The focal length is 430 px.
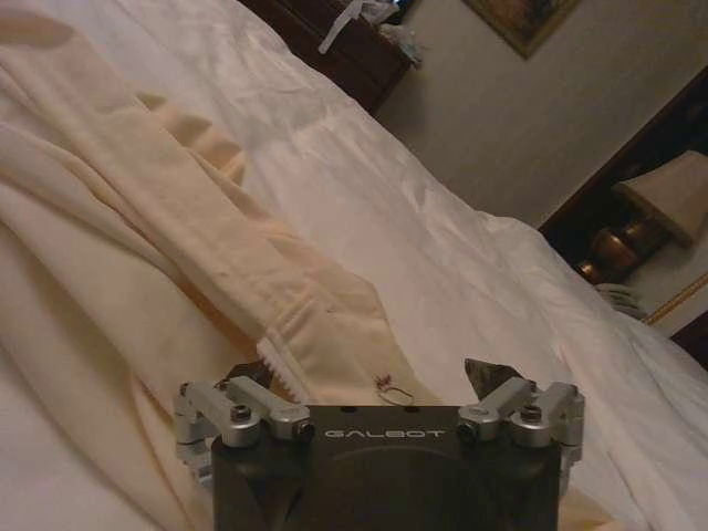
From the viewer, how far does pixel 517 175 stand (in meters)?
3.358

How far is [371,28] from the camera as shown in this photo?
8.612ft

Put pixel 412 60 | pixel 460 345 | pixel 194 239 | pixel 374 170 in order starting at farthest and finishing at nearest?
pixel 412 60, pixel 374 170, pixel 460 345, pixel 194 239

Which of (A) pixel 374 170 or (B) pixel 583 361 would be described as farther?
(A) pixel 374 170

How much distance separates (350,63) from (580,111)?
173.2 centimetres

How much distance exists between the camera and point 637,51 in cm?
293.5

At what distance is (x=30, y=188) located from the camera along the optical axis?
0.186m

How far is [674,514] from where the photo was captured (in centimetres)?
40.5

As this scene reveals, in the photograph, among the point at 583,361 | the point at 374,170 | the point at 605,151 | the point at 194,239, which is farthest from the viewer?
the point at 605,151

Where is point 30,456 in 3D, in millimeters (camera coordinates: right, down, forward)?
(-109, 64, 147)

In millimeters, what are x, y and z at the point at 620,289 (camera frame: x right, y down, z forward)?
(1229, 96, 1947)

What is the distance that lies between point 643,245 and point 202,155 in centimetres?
238.8

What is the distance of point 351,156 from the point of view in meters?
0.791

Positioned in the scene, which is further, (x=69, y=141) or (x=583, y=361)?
(x=583, y=361)

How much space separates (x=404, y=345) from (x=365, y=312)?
8.6 centimetres

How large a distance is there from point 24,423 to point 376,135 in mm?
1197

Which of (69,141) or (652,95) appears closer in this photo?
(69,141)

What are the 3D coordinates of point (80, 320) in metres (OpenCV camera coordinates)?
(-0.115, 0.022, 0.184)

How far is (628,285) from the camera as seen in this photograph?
2.250 m

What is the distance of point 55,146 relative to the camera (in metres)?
0.210

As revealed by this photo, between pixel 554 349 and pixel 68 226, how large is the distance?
2.172 feet

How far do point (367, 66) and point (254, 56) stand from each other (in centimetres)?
193.7

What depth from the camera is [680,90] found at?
2982 mm
